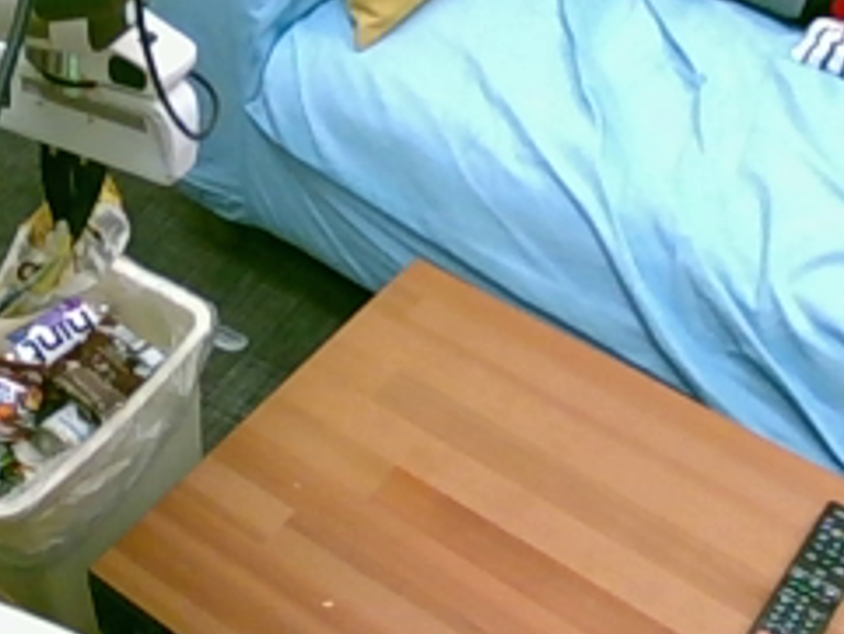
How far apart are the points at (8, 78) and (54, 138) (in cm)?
5.8
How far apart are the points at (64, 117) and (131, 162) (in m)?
0.064
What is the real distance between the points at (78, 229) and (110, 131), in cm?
11.5
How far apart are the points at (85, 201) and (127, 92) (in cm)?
13.7
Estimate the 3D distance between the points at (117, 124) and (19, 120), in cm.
9.2
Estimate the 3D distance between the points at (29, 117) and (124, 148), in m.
0.086
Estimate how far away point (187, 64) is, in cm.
103.5
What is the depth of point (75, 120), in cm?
106.5
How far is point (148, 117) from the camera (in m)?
1.032
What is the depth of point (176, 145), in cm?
103.9
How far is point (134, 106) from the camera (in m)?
1.023
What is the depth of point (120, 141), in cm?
105.8
